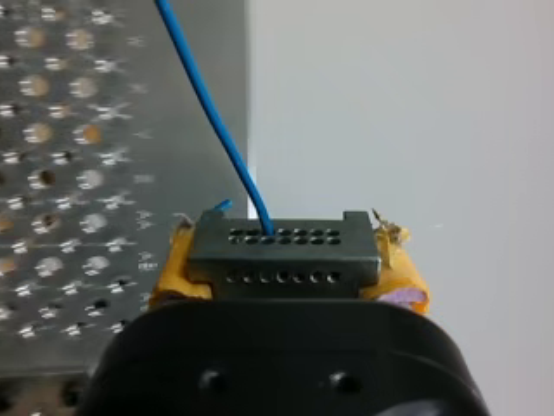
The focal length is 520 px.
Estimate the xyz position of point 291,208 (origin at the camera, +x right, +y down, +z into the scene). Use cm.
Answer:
(0.8, 0.0, 27.9)

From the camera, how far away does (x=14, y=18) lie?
227 mm

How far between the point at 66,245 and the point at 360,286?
181 mm

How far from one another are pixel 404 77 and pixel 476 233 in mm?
99

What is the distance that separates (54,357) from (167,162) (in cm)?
11.2

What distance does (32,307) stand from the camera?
0.25m

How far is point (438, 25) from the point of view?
10.94 inches

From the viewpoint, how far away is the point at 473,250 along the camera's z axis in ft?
0.99

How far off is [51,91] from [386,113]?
0.541 ft

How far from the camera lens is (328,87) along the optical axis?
27.3 centimetres

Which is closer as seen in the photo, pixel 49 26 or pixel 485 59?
pixel 49 26

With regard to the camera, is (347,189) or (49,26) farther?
(347,189)

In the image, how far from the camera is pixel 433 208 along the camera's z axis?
0.960 feet

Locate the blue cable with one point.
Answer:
(212, 111)

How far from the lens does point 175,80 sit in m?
0.25

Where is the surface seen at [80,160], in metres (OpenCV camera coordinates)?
(-0.092, -0.022, 0.247)

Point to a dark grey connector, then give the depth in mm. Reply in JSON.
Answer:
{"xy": [283, 252], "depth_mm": 119}

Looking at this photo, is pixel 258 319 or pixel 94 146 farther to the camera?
pixel 94 146

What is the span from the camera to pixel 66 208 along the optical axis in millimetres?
251
